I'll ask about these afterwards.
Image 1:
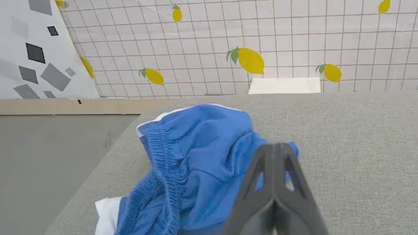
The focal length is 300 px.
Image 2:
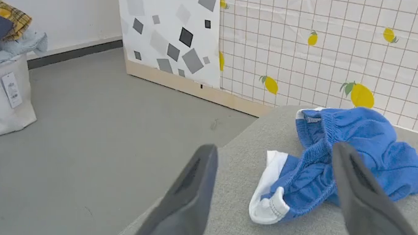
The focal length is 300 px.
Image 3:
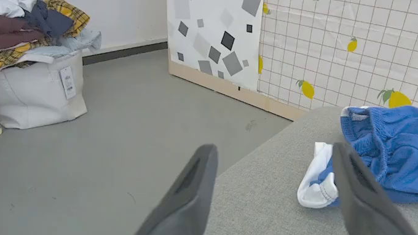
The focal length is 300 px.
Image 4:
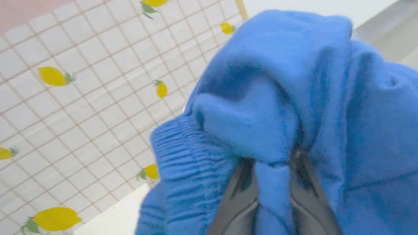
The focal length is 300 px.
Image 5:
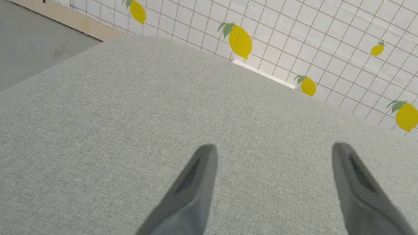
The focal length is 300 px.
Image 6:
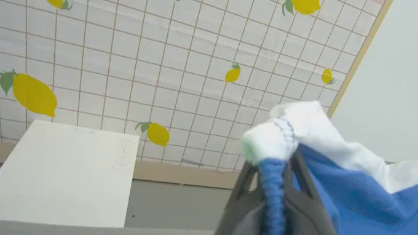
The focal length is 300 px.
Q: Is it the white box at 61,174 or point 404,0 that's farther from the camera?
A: point 404,0
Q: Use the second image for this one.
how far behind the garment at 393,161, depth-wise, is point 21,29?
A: 0.813 m
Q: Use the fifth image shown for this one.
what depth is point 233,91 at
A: 0.392 m
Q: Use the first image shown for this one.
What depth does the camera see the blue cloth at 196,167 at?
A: 0.248 m
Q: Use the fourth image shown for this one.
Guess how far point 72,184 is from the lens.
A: 0.789 m
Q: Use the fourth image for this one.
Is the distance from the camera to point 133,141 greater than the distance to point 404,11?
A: no
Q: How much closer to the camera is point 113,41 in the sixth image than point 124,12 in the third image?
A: 1.188 m
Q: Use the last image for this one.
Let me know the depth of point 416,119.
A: 1.048 m
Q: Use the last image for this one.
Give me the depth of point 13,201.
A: 0.533 m
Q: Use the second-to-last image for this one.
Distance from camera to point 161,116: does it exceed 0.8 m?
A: no
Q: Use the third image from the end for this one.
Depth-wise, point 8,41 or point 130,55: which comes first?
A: point 8,41
